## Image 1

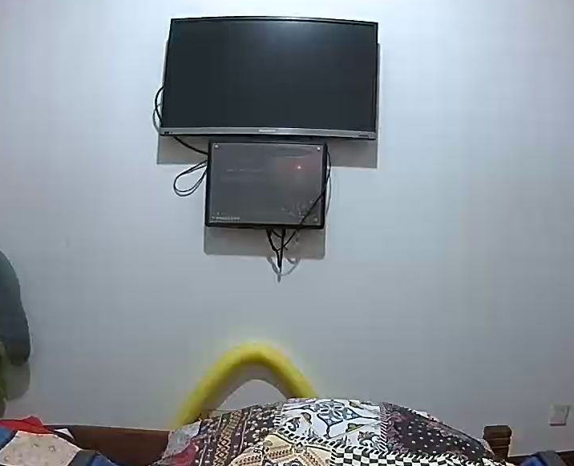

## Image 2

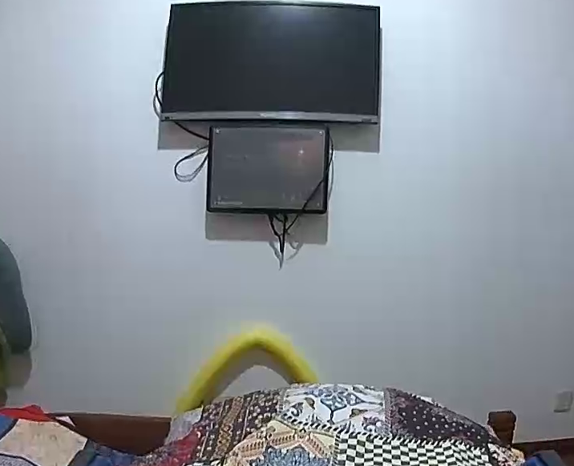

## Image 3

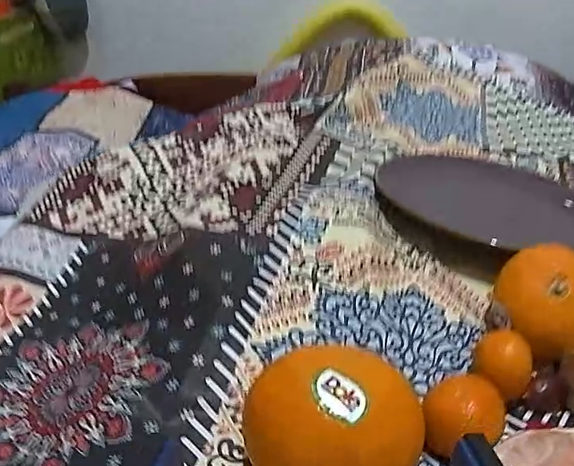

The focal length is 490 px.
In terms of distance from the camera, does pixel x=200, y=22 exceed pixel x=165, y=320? yep
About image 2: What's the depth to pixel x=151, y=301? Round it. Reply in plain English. From where the picture was taken, pixel x=151, y=301 is about 5 feet away.
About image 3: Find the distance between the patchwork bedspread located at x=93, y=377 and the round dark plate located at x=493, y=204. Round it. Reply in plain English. Measured in 3D, the distance from the patchwork bedspread located at x=93, y=377 to the round dark plate located at x=493, y=204 is 1 foot.
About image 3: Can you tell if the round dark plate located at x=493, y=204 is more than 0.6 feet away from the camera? yep
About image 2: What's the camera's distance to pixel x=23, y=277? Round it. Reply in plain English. Measured from the camera, pixel x=23, y=277 is 5 feet away.
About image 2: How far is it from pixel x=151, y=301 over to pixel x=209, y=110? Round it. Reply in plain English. Going straight from pixel x=151, y=301 to pixel x=209, y=110 covers 2 feet.
